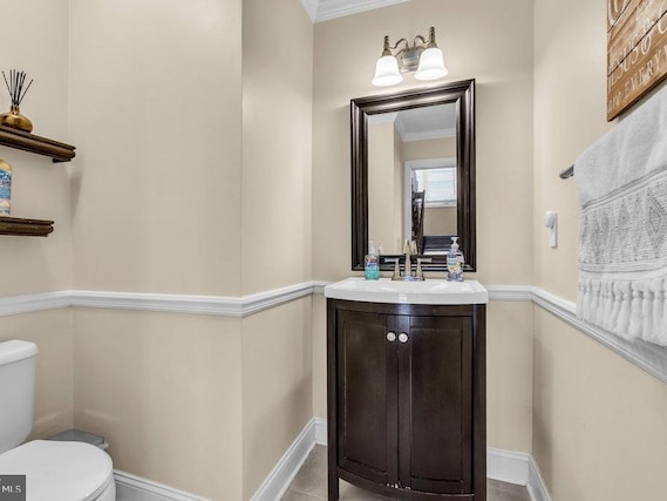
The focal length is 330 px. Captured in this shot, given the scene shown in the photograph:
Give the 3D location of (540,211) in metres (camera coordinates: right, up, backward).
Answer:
(0.97, 0.18, -1.61)

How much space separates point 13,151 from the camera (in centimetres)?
141

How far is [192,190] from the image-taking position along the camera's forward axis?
1.41 m

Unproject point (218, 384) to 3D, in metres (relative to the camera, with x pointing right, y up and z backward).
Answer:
(-0.48, -0.56, -1.37)

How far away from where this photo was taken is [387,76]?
180cm

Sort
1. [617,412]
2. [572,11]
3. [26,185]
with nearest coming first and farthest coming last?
[617,412], [572,11], [26,185]

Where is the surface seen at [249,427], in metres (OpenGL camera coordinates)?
(-0.36, -0.74, -1.39)

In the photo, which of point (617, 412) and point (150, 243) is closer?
point (617, 412)

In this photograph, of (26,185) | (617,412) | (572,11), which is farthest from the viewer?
(26,185)

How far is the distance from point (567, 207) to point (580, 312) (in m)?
0.52

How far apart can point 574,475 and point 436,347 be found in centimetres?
59

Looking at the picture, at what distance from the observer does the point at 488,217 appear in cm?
178

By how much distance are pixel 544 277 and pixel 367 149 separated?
1111mm

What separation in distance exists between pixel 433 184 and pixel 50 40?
2.03m

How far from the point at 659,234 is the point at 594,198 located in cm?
31

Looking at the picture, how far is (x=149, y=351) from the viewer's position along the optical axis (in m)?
1.48

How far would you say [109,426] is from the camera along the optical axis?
155 cm

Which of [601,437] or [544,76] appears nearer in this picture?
[601,437]

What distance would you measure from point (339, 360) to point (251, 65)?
1336 mm

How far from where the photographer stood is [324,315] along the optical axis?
202cm

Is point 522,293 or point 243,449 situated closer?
point 243,449

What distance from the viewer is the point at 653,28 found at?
73cm

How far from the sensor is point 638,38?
2.59 feet
